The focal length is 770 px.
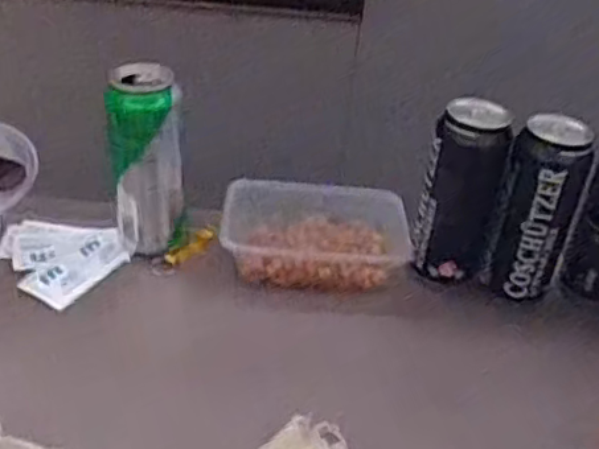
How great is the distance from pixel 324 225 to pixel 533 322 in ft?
0.696

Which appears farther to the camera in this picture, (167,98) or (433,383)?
(433,383)

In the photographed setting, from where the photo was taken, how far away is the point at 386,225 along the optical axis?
0.712 metres

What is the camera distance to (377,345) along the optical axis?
0.720 meters

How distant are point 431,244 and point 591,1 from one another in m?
0.334

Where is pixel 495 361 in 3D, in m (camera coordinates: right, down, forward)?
(0.182, 0.127, 0.711)

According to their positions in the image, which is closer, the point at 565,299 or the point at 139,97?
the point at 139,97

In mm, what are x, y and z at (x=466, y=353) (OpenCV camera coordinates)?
(156, 121, 717)

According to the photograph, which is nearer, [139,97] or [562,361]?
[139,97]

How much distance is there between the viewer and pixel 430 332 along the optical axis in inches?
28.25

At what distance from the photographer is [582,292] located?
70.7 centimetres

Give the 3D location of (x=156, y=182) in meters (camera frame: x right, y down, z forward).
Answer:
(-0.127, -0.037, 0.684)

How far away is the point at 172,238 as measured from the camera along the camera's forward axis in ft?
2.331

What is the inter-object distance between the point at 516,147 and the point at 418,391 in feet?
0.818

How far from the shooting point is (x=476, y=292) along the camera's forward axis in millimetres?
701

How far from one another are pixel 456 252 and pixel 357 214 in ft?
0.327

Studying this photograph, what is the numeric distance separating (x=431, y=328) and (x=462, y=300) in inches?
1.53

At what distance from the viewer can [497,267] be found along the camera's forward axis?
2.238 ft

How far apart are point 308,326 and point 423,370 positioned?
0.116m

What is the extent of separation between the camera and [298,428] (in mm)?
546

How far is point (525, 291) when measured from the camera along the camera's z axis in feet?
2.246
